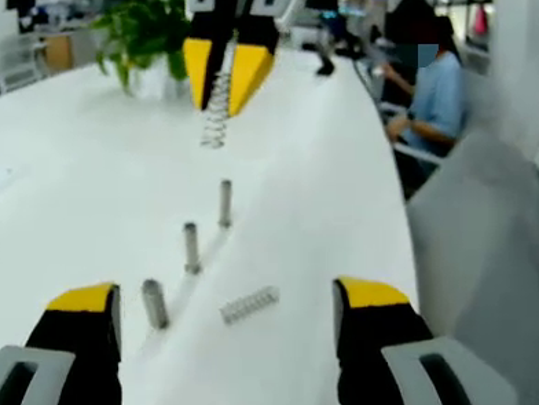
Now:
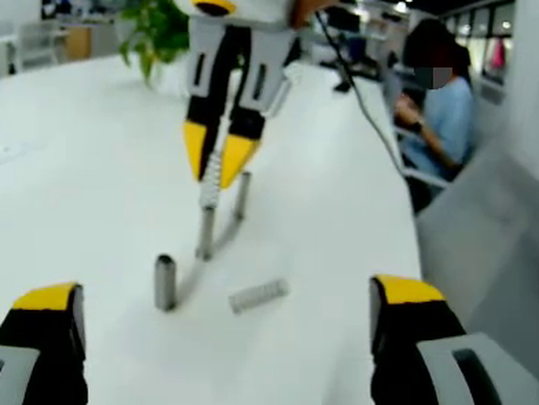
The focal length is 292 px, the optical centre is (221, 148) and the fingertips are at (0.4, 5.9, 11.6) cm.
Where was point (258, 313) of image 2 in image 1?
[250, 323]
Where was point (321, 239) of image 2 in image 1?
[310, 238]
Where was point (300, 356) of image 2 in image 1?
[294, 363]
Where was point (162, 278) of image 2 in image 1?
[151, 300]
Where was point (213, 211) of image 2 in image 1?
[194, 228]
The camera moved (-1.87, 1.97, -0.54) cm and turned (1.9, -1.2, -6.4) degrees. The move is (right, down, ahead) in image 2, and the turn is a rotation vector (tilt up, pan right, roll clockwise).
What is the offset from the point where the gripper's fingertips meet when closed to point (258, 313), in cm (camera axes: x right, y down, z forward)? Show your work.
Same point in image 1: (250, 323)
Lens distortion: too large to triangulate
Estimated depth ≈ 21.4 cm
Right of the camera ≈ 3.1 cm
Down from the camera ≈ 13.7 cm
From the fingertips = (right, down, depth) - fingertips = (3.1, 13.7, 21.4) - (0.4, 5.9, 11.6) = (2.7, 7.8, 9.8) cm
Is that point where the fingertips would close? no
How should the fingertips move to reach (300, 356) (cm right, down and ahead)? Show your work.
Same point in image 1: (294, 363)
Lens distortion: too large to triangulate
Estimated depth ≈ 17.6 cm
Right of the camera ≈ 6.0 cm
Down from the camera ≈ 15.9 cm
From the fingertips = (right, down, depth) - fingertips = (6.0, 15.9, 17.6) - (0.4, 5.9, 11.6) = (5.6, 10.0, 6.0) cm
Is that point where the fingertips would close? no
